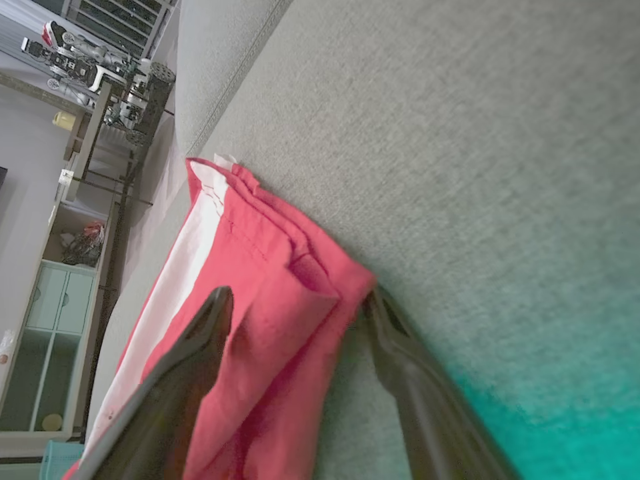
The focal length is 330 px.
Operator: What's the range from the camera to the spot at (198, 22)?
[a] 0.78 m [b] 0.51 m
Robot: [b] 0.51 m
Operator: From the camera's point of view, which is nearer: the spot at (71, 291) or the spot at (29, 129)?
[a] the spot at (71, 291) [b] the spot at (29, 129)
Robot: [a] the spot at (71, 291)
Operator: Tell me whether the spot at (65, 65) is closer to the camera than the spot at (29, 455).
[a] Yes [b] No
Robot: [b] No
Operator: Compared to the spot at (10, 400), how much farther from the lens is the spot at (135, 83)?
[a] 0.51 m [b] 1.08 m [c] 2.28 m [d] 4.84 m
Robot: [b] 1.08 m
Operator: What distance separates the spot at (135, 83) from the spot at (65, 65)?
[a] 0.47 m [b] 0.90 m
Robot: [a] 0.47 m
